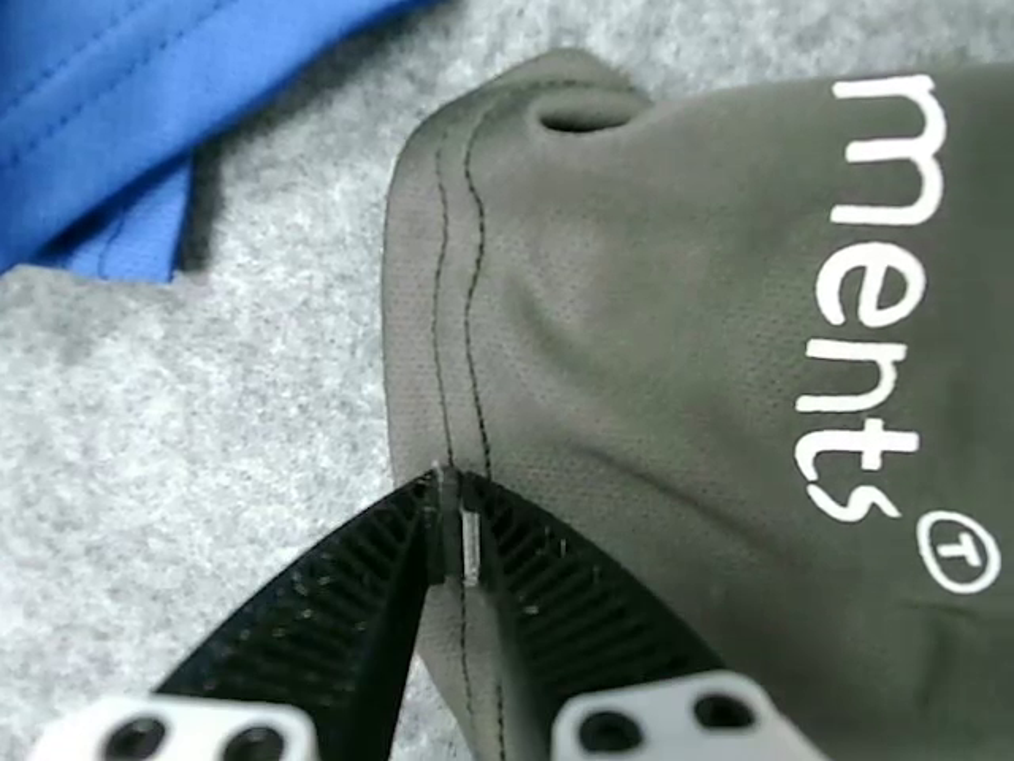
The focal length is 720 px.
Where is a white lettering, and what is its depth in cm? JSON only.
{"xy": [872, 257], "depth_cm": 14.1}
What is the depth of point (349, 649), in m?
0.088
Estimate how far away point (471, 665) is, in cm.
13.5
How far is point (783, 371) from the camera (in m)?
0.141
